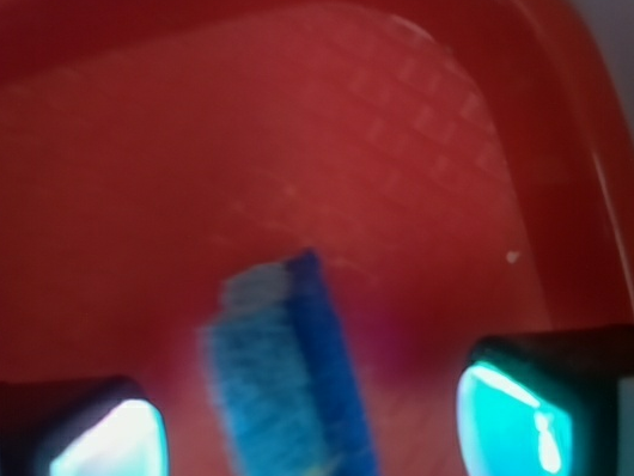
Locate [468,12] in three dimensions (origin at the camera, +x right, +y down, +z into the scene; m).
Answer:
(0.034, -0.051, 0.088)

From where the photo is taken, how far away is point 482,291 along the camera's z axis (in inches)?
3.50

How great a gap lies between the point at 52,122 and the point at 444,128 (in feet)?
0.28

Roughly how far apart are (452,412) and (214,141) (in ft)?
0.26

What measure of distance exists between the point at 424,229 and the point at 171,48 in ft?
0.22

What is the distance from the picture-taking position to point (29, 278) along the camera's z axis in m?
0.08

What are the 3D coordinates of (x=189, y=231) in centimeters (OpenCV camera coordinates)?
(-2.7, -0.1, 8.2)

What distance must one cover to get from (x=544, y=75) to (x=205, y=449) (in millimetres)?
110

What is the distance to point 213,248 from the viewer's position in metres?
0.08

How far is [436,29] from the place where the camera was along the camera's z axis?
91 millimetres

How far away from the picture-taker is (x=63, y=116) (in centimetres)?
8.1

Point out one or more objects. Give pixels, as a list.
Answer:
- blurred sponge (293, 386)

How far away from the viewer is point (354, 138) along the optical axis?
8.8cm

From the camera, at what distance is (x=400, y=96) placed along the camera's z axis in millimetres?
90

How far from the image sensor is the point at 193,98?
85 mm
